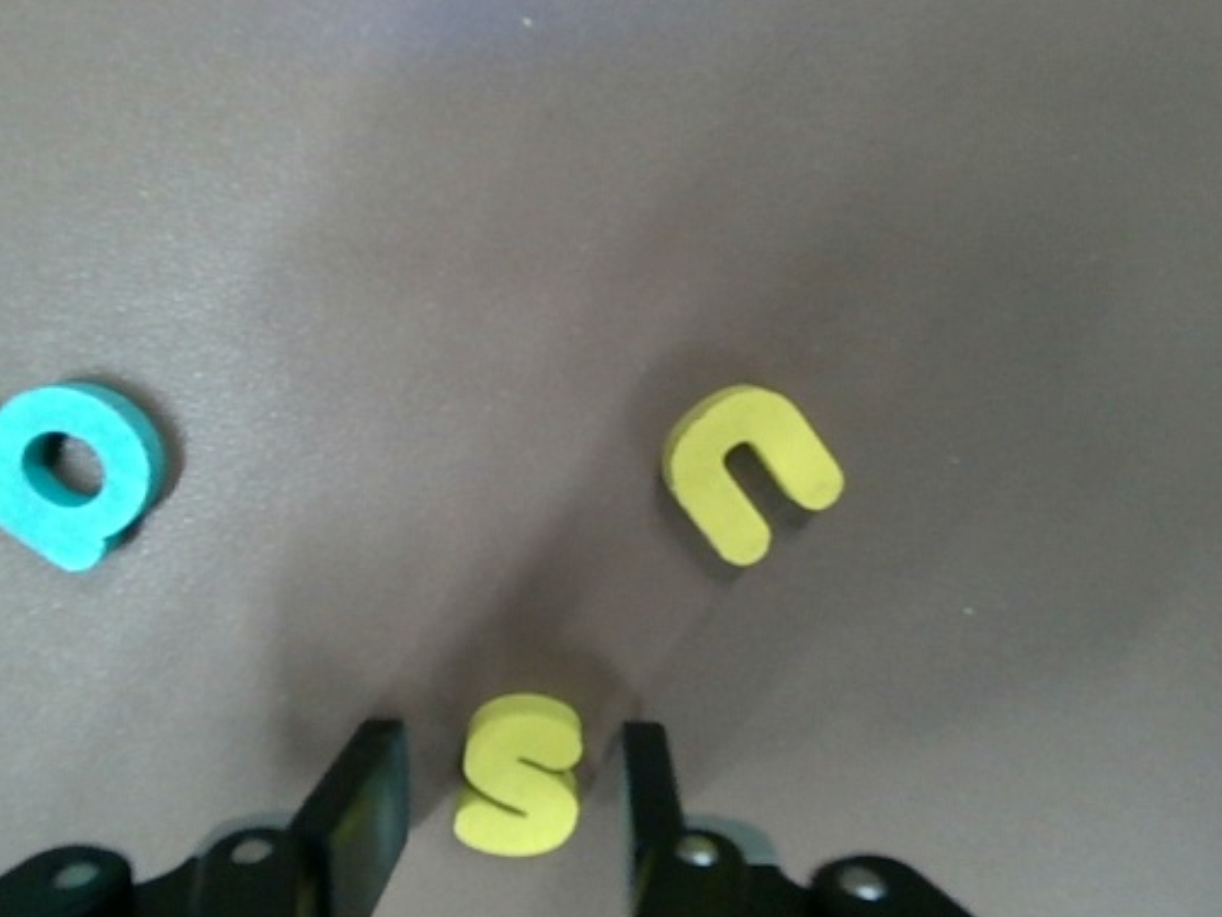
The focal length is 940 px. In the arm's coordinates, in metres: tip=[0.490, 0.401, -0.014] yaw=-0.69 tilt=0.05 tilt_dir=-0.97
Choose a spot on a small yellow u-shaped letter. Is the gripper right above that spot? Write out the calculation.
Small yellow u-shaped letter: pixel (743, 418)
Spot straight below the gripper: (516, 777)
Offset right in the picture ≈ 0.037 m
Offset up in the picture ≈ 0.064 m
Picture right, in the arm's axes = (cos(yaw), sin(yaw)) = (cos(-0.69), sin(-0.69)) = (0.771, -0.637)
Picture up, in the arm's axes = (-sin(yaw), cos(yaw)) = (0.637, 0.771)
Move = offset right × picture right + offset up × picture up = 0.037 × (0.771, -0.637) + 0.064 × (0.637, 0.771) = (0.069, 0.026) m
Target = tip + move = (0.490, 0.401) + (0.069, 0.026) = (0.559, 0.427) m
Distance to move = √(0.069² + 0.026²) = 0.074 m
Lined up (within 0.02 m)? 0.074 ≥ 0.02, so no
